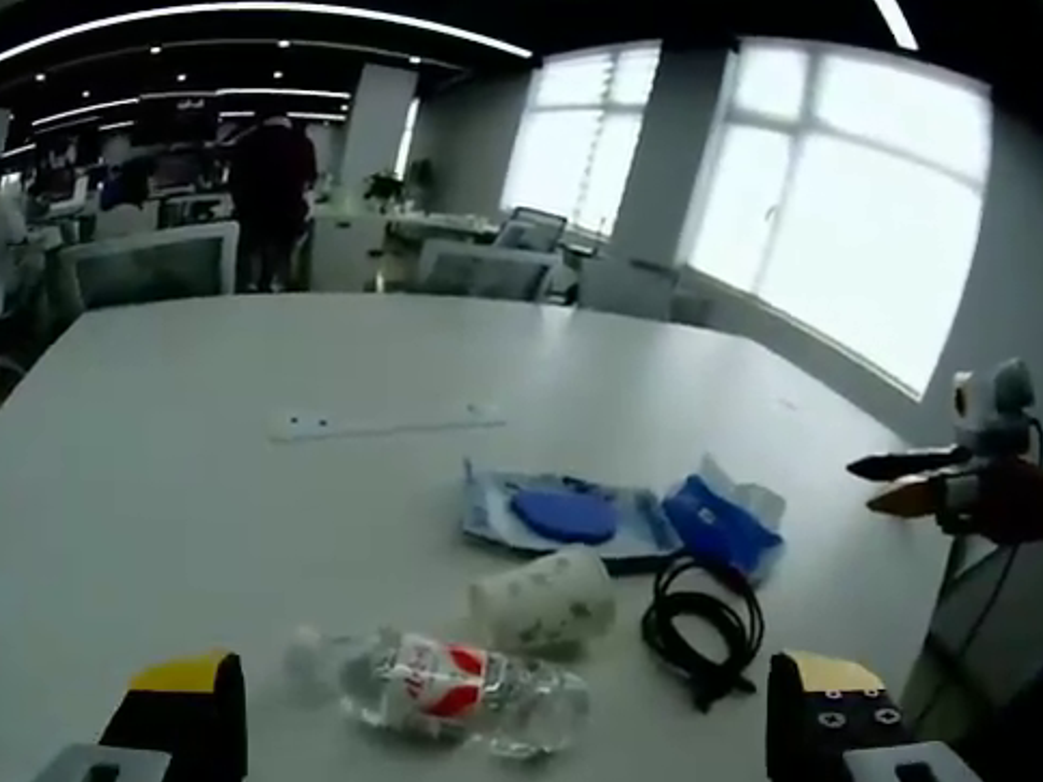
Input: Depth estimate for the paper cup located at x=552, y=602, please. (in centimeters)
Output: Approximately 29 centimeters
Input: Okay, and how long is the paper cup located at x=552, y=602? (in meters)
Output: Approximately 0.09 meters
